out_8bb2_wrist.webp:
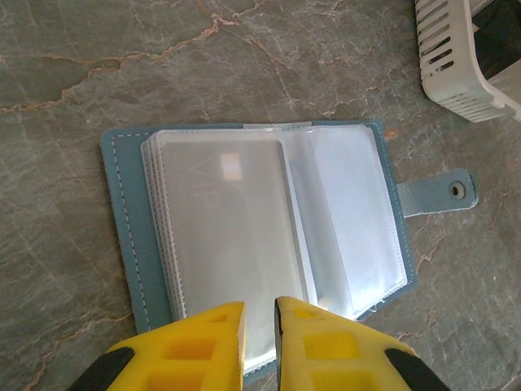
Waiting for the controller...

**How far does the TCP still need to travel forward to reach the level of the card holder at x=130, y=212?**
2.6cm.

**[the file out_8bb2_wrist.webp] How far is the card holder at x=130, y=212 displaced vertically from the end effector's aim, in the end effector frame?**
That's 1.9cm up, gripper frame.

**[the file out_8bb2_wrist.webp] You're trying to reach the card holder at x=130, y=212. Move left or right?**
From what I can see, left.

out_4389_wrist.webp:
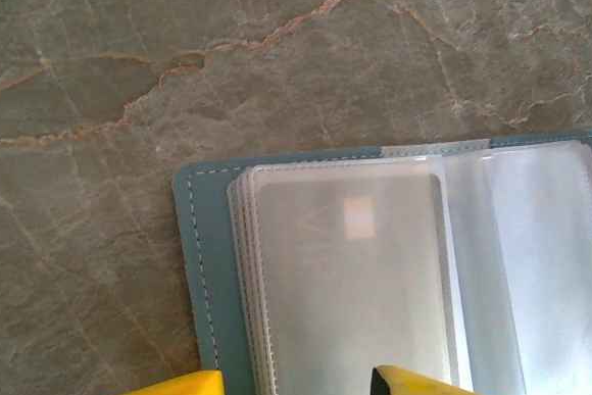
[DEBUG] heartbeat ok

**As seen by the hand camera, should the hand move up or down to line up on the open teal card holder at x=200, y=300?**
Go up to aim at the open teal card holder at x=200, y=300.

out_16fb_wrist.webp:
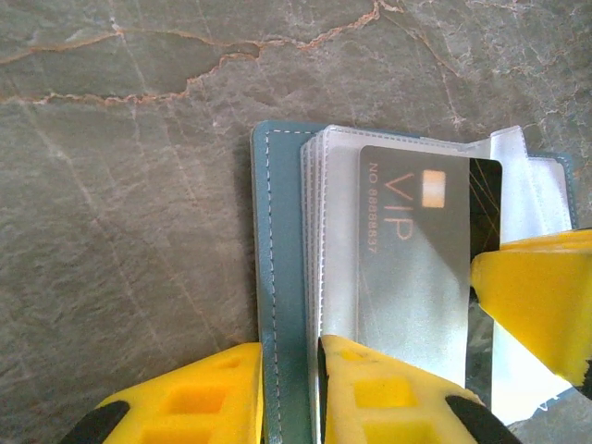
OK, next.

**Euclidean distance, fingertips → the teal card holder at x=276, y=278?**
roughly 2.1cm

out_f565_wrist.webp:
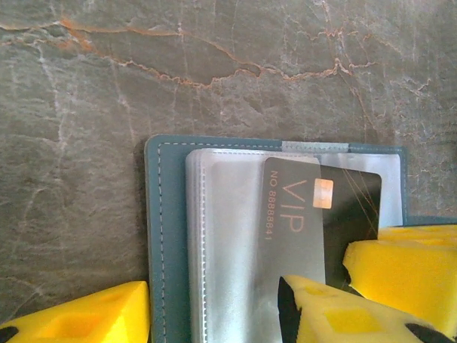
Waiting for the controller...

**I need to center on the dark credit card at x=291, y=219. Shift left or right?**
I'm going with right.

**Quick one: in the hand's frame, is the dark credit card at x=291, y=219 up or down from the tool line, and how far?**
Looks like 1.2cm up.

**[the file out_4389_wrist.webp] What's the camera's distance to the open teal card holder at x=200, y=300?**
About 10.0cm from the camera.

